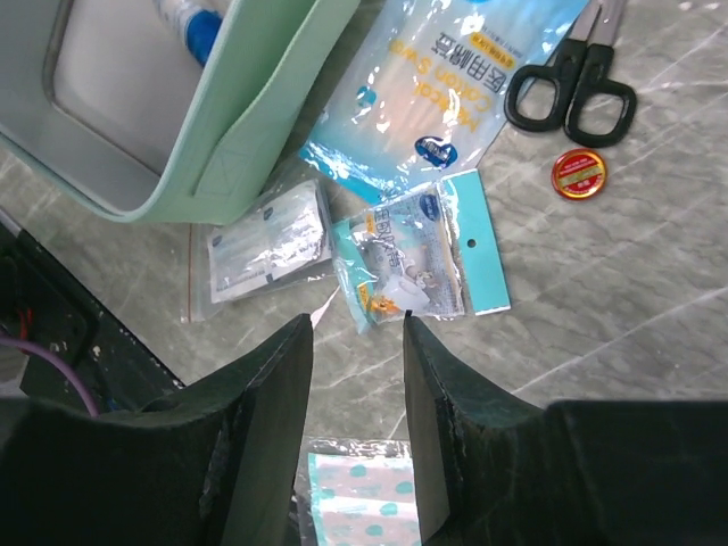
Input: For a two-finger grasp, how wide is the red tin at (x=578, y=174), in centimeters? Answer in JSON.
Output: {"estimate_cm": 2.5}
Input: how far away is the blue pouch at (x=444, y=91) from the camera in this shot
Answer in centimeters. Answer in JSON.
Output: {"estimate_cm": 23.9}
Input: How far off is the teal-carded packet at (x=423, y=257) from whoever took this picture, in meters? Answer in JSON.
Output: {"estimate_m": 0.250}
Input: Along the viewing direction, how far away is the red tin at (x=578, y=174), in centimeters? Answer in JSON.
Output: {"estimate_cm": 22.3}
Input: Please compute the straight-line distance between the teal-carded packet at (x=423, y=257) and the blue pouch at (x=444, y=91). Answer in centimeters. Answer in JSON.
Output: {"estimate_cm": 9.0}
